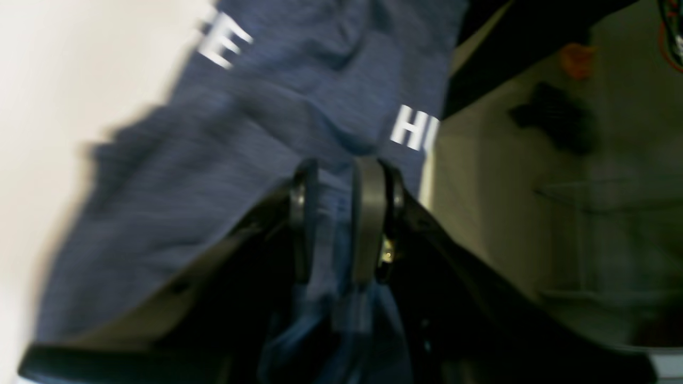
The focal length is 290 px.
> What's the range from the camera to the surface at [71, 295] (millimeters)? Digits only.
144
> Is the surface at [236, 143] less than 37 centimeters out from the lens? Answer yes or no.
Yes
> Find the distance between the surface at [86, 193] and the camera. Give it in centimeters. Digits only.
15.3
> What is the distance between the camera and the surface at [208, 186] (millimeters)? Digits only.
172
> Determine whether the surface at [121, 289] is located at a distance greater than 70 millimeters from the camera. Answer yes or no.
Yes
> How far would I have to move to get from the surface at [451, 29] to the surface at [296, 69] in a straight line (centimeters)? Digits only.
14.9
